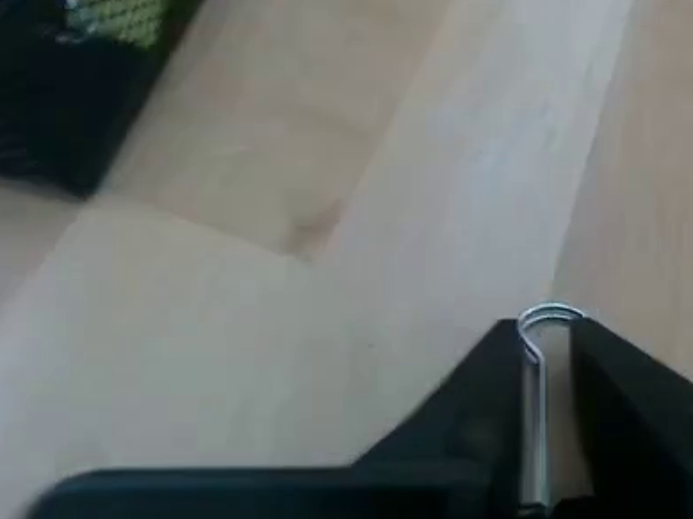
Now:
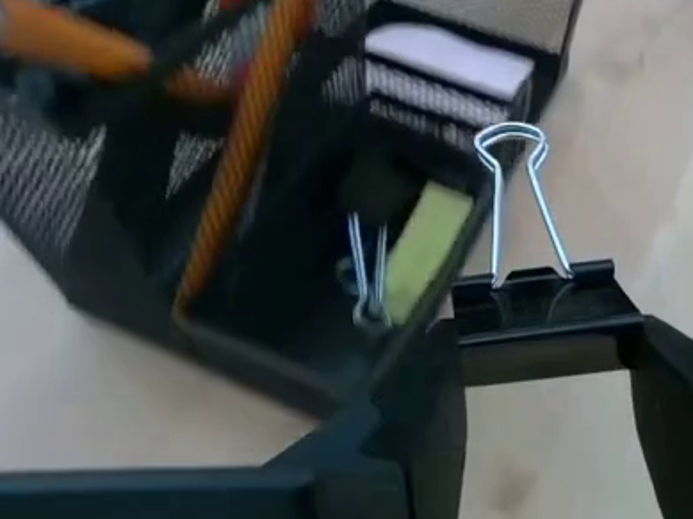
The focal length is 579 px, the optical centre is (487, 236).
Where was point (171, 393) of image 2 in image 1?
out of view
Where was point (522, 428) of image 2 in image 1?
[321, 156]
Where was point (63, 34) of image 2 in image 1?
out of view
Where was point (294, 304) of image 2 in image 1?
out of view
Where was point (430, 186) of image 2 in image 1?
out of view
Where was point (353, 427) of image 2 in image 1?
on the gripper
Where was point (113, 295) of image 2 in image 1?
out of view
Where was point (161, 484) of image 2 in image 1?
on the gripper
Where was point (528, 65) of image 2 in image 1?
out of view
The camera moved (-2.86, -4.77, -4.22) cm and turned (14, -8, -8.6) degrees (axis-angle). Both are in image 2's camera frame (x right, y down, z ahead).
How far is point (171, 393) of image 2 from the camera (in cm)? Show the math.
Same point in image 1: out of view, so can't triangulate
Estimated depth ≈ 16.9 cm
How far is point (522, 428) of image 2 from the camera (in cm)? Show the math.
Same point in image 1: (321, 156)
Lens distortion: small
With the camera's turn undone = (321, 156) rotated by (-14, 8, 8.6) degrees = (409, 281)
Disparity in y = 281 - 428 = -147 px
Pixels from centre = 281 - 236 = 45 px
Depth = (focal length * move down - pixels from centre * move ahead) / disparity = (579 * (-4.77) - 45 * (-4.22)) / (-147) = (-2761.83 - (-189.9)) / (-147) = -2571.93 / (-147) = 17.5 cm
